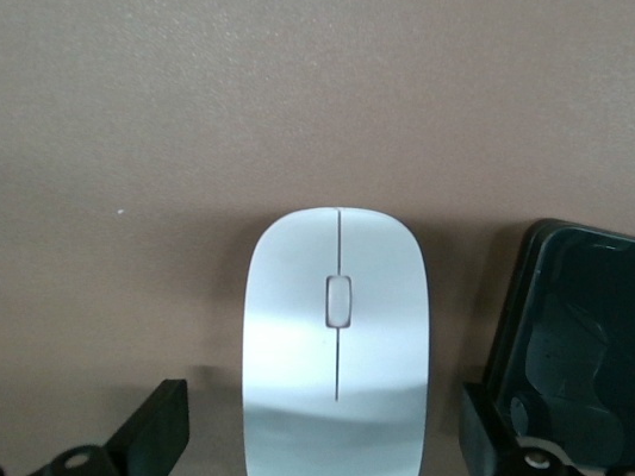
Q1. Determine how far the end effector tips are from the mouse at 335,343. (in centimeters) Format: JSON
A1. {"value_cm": 3.1}

